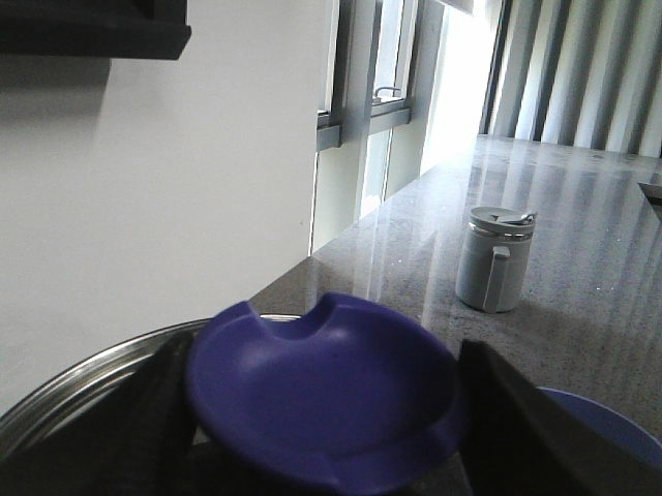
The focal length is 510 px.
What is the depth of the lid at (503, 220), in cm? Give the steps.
Real size: about 8.0 cm
Edge pixels: (470, 216), (534, 225)
Size in pixels = sqrt((534 - 470)^2 + (225 - 216)^2) = 65 px
Distance from the camera = focal length * real size / size in pixels = 510 * 8.0 / 65 = 62.8 cm
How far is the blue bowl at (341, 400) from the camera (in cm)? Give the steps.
Real size: about 5.3 cm
Edge pixels: (189, 356), (466, 425)
Size in pixels = sqrt((466 - 189)^2 + (425 - 356)^2) = 285 px
Distance from the camera = focal length * real size / size in pixels = 510 * 5.3 / 285 = 9.5 cm
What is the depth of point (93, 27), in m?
0.292
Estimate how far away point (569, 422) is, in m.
0.082
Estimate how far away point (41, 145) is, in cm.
34.5
